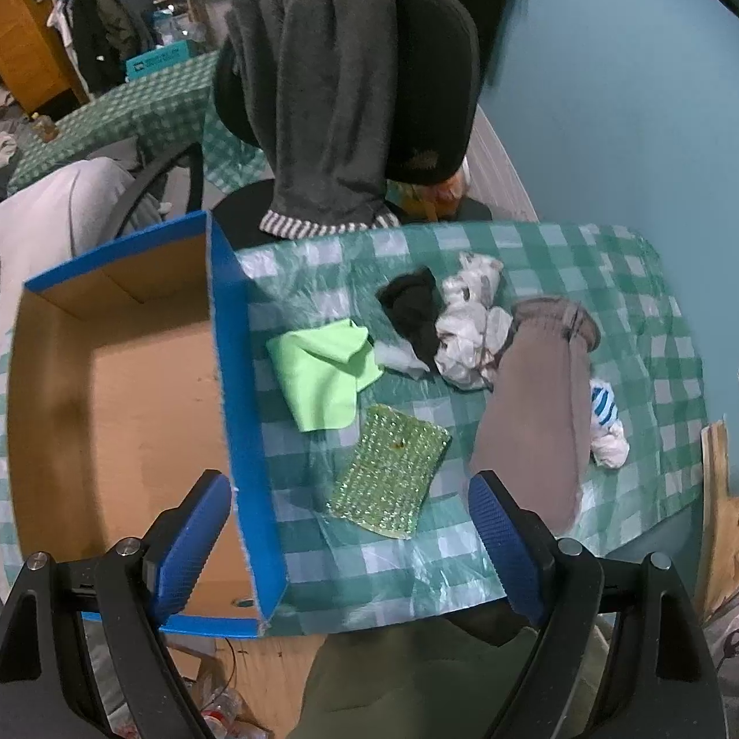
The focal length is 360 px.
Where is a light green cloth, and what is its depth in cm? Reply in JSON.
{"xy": [327, 364], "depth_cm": 32.0}
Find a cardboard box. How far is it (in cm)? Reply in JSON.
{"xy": [119, 414], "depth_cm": 31.7}
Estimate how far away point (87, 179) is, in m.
0.755
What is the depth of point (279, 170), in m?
0.583
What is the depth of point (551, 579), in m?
0.062
